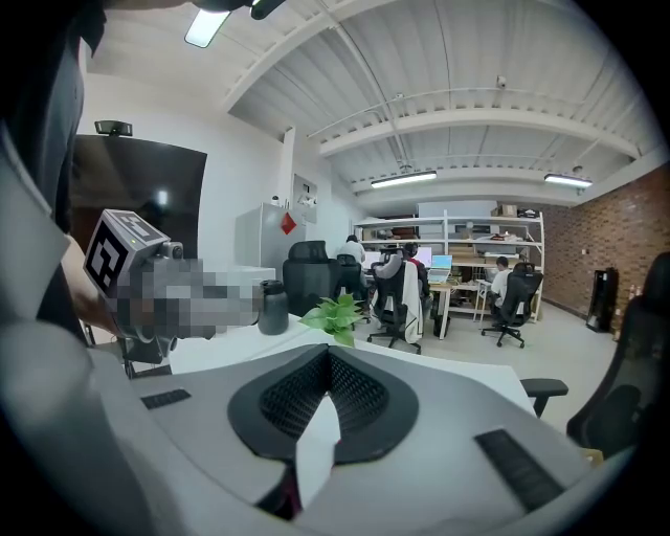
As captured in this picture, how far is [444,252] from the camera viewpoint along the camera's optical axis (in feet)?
8.08

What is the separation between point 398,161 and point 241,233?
2.73 metres

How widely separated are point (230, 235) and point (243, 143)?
1.05 metres

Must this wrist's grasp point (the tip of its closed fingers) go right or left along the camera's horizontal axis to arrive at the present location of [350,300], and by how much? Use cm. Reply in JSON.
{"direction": "right", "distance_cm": 6.7}

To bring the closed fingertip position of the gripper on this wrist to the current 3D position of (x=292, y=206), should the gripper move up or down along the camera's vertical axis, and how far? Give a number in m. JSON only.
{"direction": "up", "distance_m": 0.762}

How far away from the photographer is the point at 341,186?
9.798 ft

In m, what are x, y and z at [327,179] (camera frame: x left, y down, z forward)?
(0.084, -1.382, 2.358)

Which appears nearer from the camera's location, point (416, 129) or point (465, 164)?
point (416, 129)

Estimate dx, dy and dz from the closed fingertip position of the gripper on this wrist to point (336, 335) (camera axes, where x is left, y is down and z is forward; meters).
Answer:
(-0.020, 0.168, 0.364)

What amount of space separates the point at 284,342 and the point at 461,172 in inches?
145.98

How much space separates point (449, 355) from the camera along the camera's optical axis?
1375 mm

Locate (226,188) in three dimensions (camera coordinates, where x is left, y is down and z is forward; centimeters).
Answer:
(105.8, -76.5, 131.6)

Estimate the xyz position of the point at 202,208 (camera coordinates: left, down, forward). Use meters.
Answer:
(1.185, -0.516, 1.156)

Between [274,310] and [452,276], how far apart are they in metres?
3.00

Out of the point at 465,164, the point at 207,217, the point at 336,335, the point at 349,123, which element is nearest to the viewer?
the point at 336,335

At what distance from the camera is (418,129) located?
1370mm

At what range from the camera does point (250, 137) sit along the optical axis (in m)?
1.42

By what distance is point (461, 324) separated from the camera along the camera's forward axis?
6.687 ft

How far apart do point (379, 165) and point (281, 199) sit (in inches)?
79.91

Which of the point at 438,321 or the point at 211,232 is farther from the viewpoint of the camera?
the point at 438,321

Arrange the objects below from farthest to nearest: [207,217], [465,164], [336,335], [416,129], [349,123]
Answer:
[465,164], [349,123], [416,129], [207,217], [336,335]

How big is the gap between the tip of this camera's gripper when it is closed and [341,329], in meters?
0.42

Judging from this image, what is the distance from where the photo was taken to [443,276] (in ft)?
6.51

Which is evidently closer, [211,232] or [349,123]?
[211,232]

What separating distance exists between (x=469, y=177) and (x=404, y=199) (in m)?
1.41

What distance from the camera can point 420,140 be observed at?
179.5 cm

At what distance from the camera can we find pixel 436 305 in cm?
243.7
